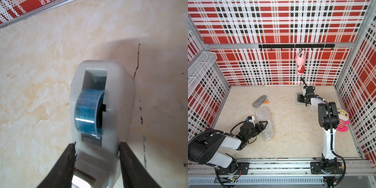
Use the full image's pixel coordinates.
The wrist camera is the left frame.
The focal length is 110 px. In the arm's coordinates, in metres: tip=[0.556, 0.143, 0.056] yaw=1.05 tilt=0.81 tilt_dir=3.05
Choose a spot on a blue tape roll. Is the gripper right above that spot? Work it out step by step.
Blue tape roll: pixel (88, 112)
Going straight down, the gripper lands at: (98, 151)
Error right in the image ≈ 0.003 m
Error up in the image ≈ 0.032 m
Image right, in the arm's axes = (cos(yaw), sin(yaw)) = (cos(1.05), sin(1.05)) = (0.498, 0.867)
Image up, in the arm's axes = (-sin(yaw), cos(yaw)) = (-0.867, 0.498)
Move = error right × image right + error up × image up = 0.003 × (0.498, 0.867) + 0.032 × (-0.867, 0.498) = (-0.026, 0.019) m
New position = tip + move = (0.556, 0.143) + (-0.026, 0.019) = (0.530, 0.162) m
Length of the move = √((-0.026)² + 0.019²) = 0.032 m
Lined up (within 0.02 m)? 0.032 ≥ 0.02, so no
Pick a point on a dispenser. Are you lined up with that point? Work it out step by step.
Dispenser: pixel (120, 101)
Going straight down, the gripper lands at: (98, 151)
Error right in the image ≈ 0.025 m
Error up in the image ≈ 0.040 m
Image right, in the arm's axes = (cos(yaw), sin(yaw)) = (cos(1.05), sin(1.05)) = (0.498, 0.867)
Image up, in the arm's axes = (-sin(yaw), cos(yaw)) = (-0.867, 0.498)
Move = error right × image right + error up × image up = 0.025 × (0.498, 0.867) + 0.040 × (-0.867, 0.498) = (-0.022, 0.042) m
New position = tip + move = (0.556, 0.143) + (-0.022, 0.042) = (0.534, 0.185) m
Length of the move = √((-0.022)² + 0.042²) = 0.047 m
Lined up (within 0.02 m)? 0.047 ≥ 0.02, so no
